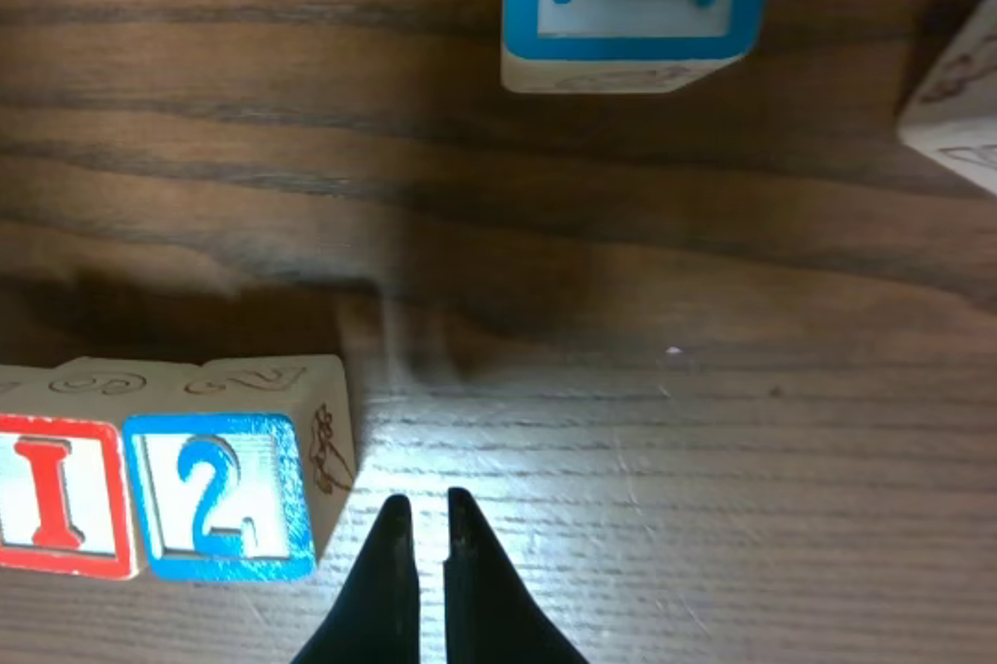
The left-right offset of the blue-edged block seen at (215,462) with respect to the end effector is 1.2 inches left.
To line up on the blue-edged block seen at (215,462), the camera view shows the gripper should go up.
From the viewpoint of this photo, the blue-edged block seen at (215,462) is 3.7 inches away.
